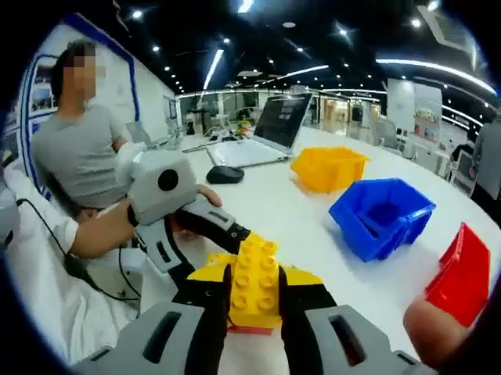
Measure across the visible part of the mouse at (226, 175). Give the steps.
Real size ≈ 9.3 cm
Endpoints: (207, 175), (243, 175)
Apparent size = 243 − 207 = 36 px
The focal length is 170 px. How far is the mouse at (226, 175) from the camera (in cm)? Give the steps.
Distance from the camera = focal length × real size / apparent size = 170 × 9.3 / 36 = 43.9 cm
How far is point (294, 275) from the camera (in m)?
0.09
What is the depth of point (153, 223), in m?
0.15
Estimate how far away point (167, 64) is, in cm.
309.4
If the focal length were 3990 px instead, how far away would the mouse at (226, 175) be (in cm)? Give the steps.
Distance from the camera = focal length × real size / apparent size = 3990 × 9.3 / 36 = 1030.8 cm
